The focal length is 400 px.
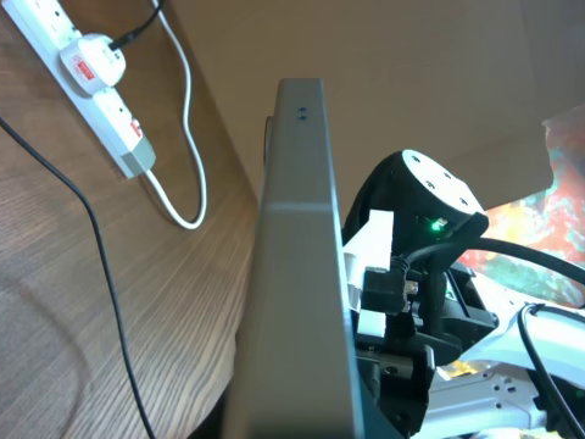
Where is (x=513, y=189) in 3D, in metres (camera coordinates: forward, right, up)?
(0.890, 0.503, 0.068)

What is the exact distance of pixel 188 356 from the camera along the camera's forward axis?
0.463 meters

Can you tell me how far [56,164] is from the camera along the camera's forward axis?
0.363 meters

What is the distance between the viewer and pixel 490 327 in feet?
0.912

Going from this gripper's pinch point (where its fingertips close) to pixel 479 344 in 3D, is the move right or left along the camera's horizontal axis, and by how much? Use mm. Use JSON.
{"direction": "right", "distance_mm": 141}

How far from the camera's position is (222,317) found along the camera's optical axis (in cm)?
57.4

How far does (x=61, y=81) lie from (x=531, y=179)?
35.93 inches

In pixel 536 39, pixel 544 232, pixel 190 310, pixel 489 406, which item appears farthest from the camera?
pixel 544 232

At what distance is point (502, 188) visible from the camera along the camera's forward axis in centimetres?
89.0

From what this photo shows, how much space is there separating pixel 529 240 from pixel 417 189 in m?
2.635

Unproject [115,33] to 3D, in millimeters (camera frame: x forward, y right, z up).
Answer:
(546, -246, 258)

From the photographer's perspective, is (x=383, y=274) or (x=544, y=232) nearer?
(x=383, y=274)

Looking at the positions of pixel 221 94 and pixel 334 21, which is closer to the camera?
pixel 334 21

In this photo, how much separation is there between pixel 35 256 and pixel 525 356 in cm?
40.7

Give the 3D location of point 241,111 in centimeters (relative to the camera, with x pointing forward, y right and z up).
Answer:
(87.0, -11.1, 23.7)

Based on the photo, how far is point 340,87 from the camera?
2.709ft

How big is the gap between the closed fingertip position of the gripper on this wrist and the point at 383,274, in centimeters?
6.3

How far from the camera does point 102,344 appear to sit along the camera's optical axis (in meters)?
0.345

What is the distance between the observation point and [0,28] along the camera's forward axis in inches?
13.85

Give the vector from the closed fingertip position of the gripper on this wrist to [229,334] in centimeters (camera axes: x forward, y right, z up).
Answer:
(48.4, -9.1, -13.5)

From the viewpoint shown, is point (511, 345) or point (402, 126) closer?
point (511, 345)

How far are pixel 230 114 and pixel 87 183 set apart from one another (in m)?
0.523

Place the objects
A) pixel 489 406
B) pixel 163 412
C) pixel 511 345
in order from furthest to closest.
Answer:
pixel 489 406 → pixel 511 345 → pixel 163 412

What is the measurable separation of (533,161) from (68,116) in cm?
89.0

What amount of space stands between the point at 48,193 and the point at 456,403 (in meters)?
0.457

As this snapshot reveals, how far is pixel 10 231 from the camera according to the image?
29.5 centimetres

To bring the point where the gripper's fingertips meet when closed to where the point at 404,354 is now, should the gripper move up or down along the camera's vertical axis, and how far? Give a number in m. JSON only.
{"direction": "down", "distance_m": 0.030}
